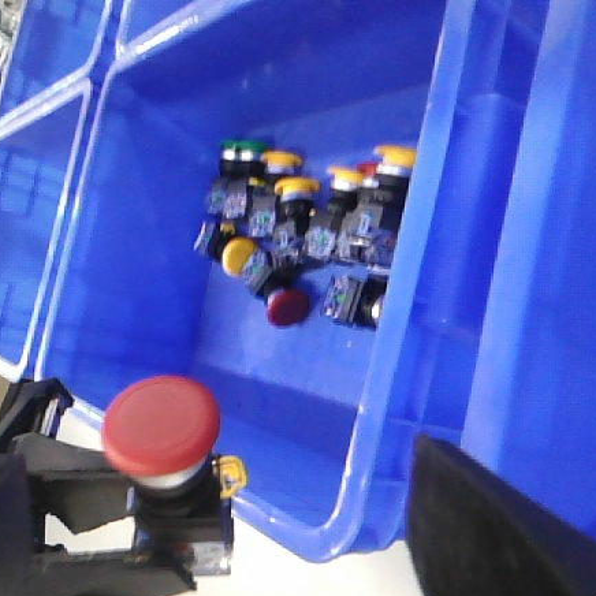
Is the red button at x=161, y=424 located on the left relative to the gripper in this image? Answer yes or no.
Yes
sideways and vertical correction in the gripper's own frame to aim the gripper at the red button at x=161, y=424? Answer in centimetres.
In the end effector's frame, pointing the fingers straight at the red button at x=161, y=424 calls for a shift of 1.5 centimetres to the left and 3.1 centimetres down.
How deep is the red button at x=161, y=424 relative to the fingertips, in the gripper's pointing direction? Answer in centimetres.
Moving straight along its axis, the tool tip reaches the level of the red button at x=161, y=424 after 7.9 centimetres.
